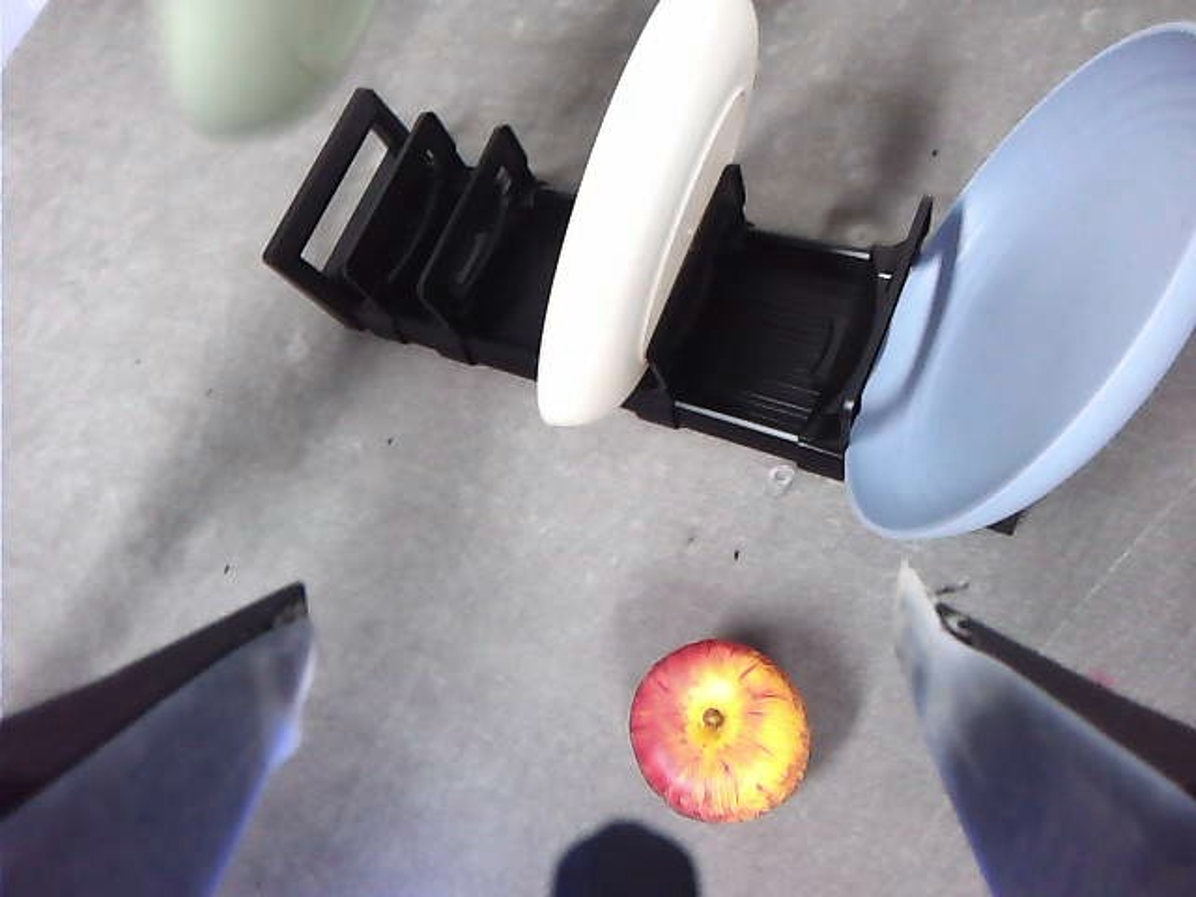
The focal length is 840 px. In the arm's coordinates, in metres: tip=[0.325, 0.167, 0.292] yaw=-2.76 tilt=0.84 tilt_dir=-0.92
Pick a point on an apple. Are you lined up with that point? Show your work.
Apple: pixel (720, 731)
Where the gripper would land, going straight down: (762, 740)
Gap right in the image ≈ -0.016 m
Gap up in the image ≈ 0.003 m
Image right, in the arm's axes = (cos(yaw), sin(yaw)) = (cos(-2.76), sin(-2.76)) = (-0.928, -0.372)
Image up, in the arm's axes = (-sin(yaw), cos(yaw)) = (0.372, -0.928)
Move = gap right × image right + gap up × image up = -0.016 × (-0.928, -0.372) + 0.003 × (0.372, -0.928) = (0.016, 0.003) m
Target = tip + move = (0.325, 0.167) + (0.016, 0.003) = (0.341, 0.170) m
Distance to move = √(0.016² + 0.003²) = 0.016 m
Lined up (within 0.02 m)? 0.016 < 0.02, so yes
